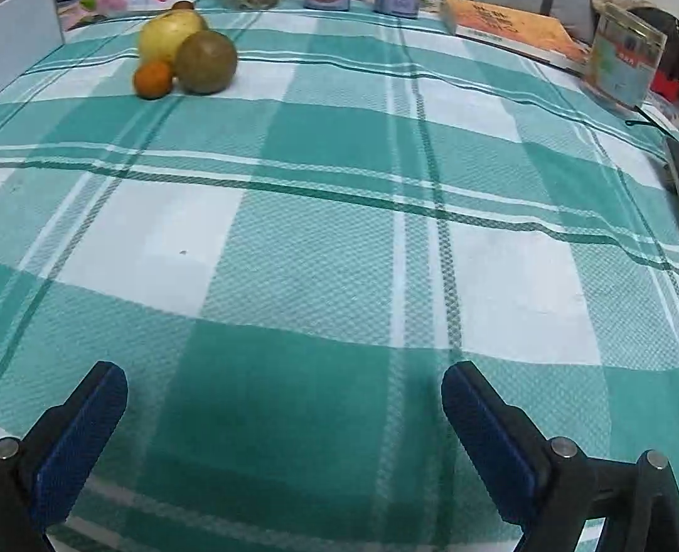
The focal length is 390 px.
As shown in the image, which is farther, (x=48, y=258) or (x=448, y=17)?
(x=448, y=17)

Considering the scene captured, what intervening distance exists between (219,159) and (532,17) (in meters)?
0.563

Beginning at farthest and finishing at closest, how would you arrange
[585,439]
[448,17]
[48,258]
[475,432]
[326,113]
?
[448,17] > [326,113] > [48,258] > [585,439] > [475,432]

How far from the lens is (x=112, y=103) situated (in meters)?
0.237

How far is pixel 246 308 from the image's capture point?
146mm

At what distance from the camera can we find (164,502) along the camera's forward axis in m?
0.097

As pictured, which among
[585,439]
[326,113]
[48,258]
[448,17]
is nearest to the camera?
[585,439]

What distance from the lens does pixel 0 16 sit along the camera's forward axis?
0.722 feet

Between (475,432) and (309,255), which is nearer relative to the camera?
(475,432)

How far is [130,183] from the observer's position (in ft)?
0.600

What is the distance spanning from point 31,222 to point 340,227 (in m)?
0.167

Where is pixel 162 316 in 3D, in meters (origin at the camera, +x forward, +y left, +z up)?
(0.139, 0.068, -0.017)

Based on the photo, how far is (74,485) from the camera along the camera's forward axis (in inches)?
2.47

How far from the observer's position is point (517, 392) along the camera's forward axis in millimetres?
136

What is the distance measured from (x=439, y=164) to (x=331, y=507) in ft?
0.617

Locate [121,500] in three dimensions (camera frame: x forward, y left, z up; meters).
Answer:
(0.094, 0.066, -0.074)

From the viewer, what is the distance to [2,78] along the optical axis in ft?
0.856

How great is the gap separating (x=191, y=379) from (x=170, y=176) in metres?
0.119

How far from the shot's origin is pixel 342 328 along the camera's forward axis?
0.146 m

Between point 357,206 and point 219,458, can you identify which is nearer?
point 219,458

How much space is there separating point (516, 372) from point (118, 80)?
0.355m

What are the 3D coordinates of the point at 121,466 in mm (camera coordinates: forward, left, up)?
(101, 69, -65)

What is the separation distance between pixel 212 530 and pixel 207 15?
20.84 inches
